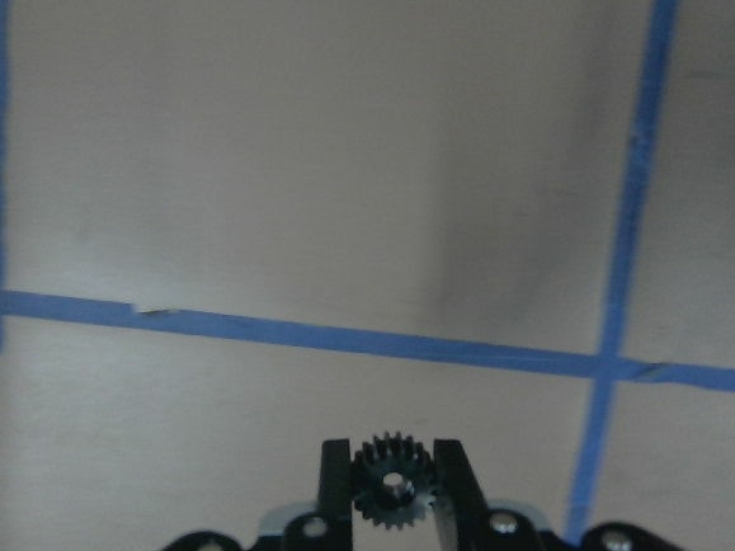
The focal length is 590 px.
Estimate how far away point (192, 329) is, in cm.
23.4
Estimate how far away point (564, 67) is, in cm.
22.3
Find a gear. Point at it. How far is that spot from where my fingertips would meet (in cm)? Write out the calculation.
Where the fingertips would meet: at (391, 476), depth ≈ 16.0 cm
Gear: at (391, 470), depth ≈ 14.0 cm
Ahead = object depth − fingertip depth = 14.0 − 16.0 = -2.0 cm
Right of the fingertips ≈ -0.1 cm
Down from the fingertips ≈ -0.9 cm
Total distance = √(ahead² + right² + down²) = √((-2.0)² + (-0.1)² + (-0.9)²) = 2.2 cm
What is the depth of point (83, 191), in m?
0.224
